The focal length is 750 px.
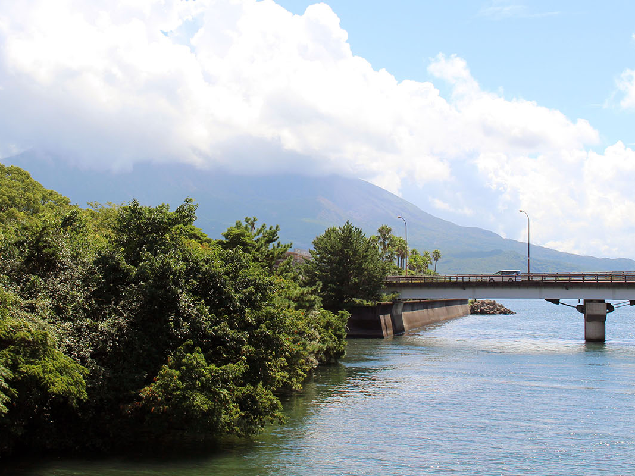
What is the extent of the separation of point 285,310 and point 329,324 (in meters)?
25.4

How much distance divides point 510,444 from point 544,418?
7109mm

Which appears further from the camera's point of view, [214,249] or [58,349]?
[214,249]

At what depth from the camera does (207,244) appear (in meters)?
60.3

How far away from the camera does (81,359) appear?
99.8 ft

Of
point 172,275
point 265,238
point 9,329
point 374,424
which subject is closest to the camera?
point 9,329

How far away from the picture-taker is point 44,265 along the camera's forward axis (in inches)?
1375

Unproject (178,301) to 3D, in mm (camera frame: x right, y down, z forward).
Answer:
(-5919, 2718, 31637)

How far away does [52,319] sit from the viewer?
3097 cm

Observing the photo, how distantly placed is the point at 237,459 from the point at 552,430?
16356 mm

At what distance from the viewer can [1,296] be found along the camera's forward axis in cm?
2677

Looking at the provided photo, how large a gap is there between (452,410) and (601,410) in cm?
842

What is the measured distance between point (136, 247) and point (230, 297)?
542 cm

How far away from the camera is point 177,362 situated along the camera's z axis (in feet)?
97.7

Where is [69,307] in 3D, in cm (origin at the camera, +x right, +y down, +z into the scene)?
(-1069, 299, 3201)

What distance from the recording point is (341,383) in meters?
53.0

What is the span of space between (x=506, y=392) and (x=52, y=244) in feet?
100.0

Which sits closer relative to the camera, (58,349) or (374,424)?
(58,349)

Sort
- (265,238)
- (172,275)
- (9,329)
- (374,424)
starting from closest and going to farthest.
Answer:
(9,329) < (172,275) < (374,424) < (265,238)

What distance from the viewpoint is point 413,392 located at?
4905 centimetres

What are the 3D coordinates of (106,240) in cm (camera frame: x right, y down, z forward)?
(-1203, 15, 4229)

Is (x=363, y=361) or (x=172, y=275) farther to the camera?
(x=363, y=361)

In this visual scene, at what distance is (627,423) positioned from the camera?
129 feet
